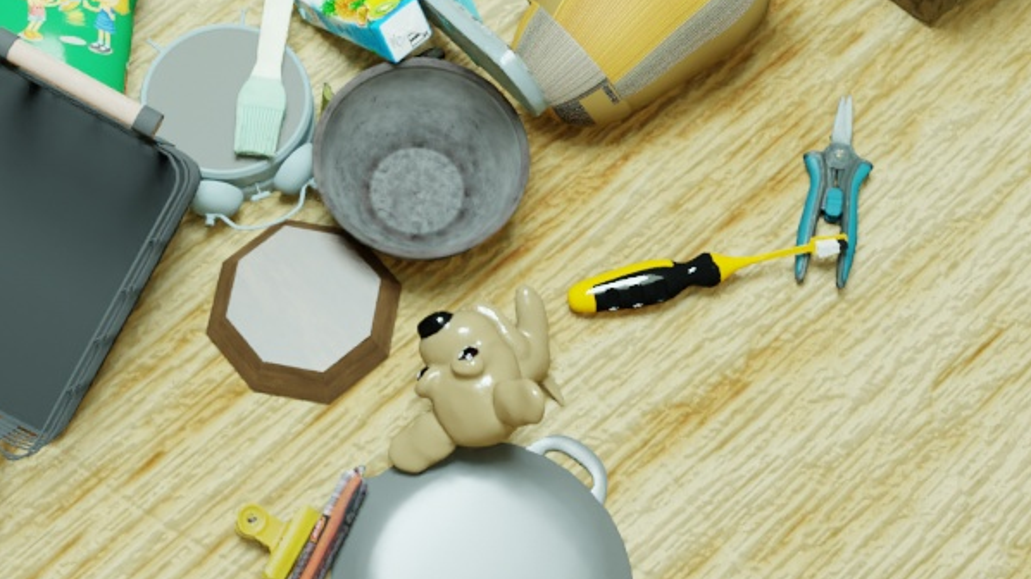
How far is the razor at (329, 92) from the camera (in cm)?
112.7
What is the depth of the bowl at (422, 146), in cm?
107.9
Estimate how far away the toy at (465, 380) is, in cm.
101.4
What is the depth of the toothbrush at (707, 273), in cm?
107.7
